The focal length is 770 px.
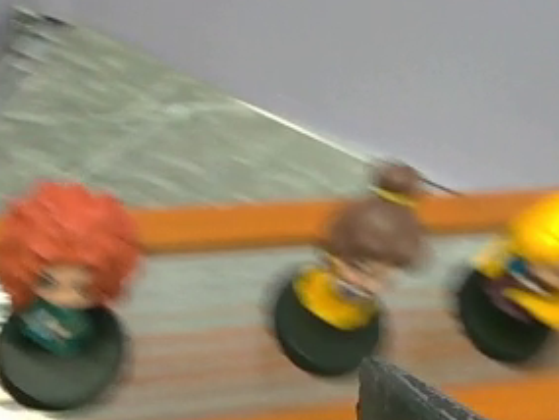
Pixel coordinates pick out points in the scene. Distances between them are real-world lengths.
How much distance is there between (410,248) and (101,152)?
1.495 feet

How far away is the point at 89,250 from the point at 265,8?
49.1 cm

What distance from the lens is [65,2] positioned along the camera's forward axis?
718 millimetres

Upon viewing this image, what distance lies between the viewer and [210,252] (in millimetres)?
290

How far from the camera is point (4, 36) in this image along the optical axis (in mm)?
715

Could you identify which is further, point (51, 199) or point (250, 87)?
point (250, 87)

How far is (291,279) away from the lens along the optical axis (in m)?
0.289

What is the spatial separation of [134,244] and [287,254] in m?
0.085

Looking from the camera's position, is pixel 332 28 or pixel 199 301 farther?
pixel 332 28

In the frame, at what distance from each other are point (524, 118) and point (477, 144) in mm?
49

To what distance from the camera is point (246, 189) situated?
685 millimetres

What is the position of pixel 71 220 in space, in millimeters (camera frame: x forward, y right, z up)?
(214, -59, -3)

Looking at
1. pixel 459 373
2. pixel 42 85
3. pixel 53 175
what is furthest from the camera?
pixel 42 85

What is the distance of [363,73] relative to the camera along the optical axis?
0.697 m

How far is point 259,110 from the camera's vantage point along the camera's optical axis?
2.429 feet

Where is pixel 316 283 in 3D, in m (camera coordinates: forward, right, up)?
(0.279, 0.013, -0.027)

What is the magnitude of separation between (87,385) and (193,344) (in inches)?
1.73

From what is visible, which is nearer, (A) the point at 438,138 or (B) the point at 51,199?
(B) the point at 51,199

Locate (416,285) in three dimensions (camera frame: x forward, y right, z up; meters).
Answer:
(0.314, 0.054, -0.030)

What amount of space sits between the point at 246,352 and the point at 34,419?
79 millimetres

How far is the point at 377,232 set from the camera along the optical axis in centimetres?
24.9

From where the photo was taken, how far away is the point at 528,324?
309mm

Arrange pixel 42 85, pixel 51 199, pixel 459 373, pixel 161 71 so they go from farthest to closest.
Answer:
pixel 161 71 → pixel 42 85 → pixel 459 373 → pixel 51 199
